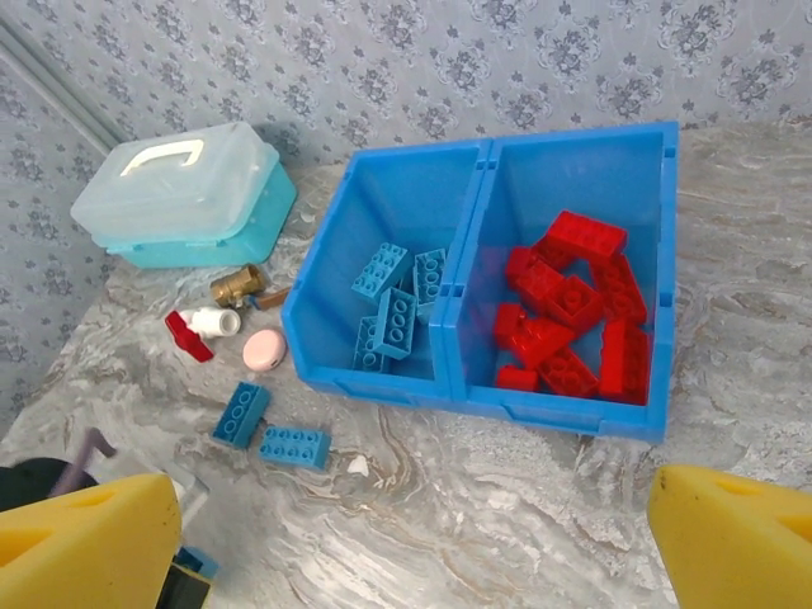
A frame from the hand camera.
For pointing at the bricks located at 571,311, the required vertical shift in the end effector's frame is down.
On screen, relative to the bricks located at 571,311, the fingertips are lower.
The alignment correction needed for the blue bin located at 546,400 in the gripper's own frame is 10 centimetres to the right and 15 centimetres down.
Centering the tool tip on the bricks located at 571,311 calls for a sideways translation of 14 centimetres to the right.
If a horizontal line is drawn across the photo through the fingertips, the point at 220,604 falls below it.
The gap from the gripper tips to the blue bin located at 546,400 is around 29 centimetres.
